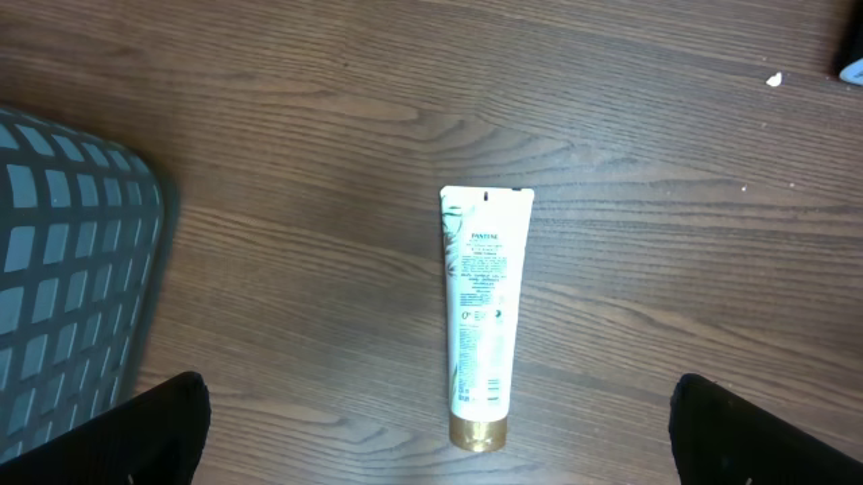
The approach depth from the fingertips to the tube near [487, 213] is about 0.268 m.
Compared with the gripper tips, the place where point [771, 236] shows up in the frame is higher.
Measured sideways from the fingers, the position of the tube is 0.044 m right.
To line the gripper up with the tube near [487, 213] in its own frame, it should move 0.044 m right and 0.065 m down.
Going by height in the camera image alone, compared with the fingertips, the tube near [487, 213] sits higher.
